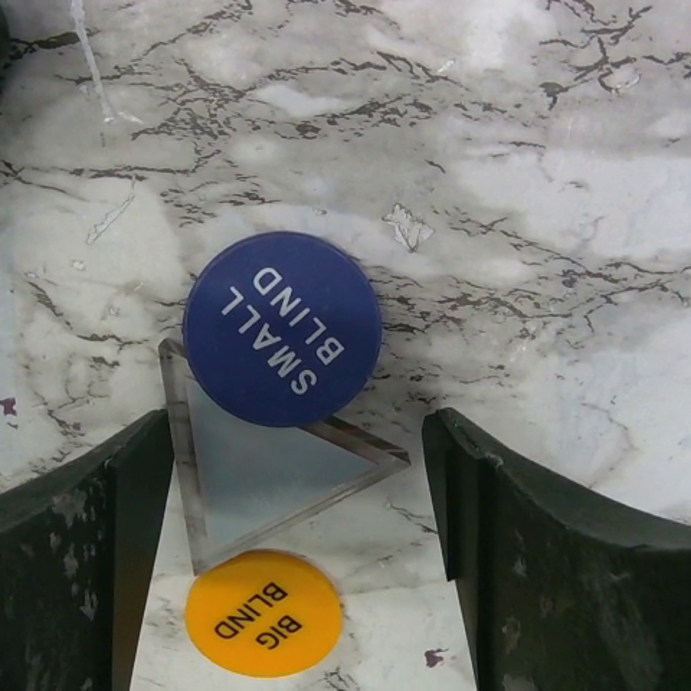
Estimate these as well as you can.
### How much jaw opening does the blue SMALL BLIND button @ (284,315) require?
Maybe 4.6 cm.

### hey which is further back, the blue SMALL BLIND button @ (284,315) or the yellow BIG BLIND button @ (264,612)
The yellow BIG BLIND button is more distant.

